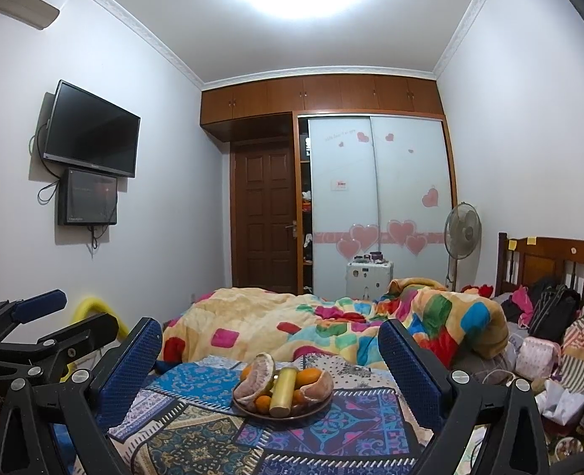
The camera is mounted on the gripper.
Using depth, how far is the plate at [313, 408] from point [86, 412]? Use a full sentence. Taking depth into account, the plate at [313, 408] and point [86, 412] are 0.439 metres apart.
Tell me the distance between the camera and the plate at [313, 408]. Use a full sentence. The plate at [313, 408] has a depth from the camera of 0.388 metres.
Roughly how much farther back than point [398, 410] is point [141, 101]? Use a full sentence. From the viewpoint, point [141, 101] is farther than point [398, 410] by approximately 1.133 metres.
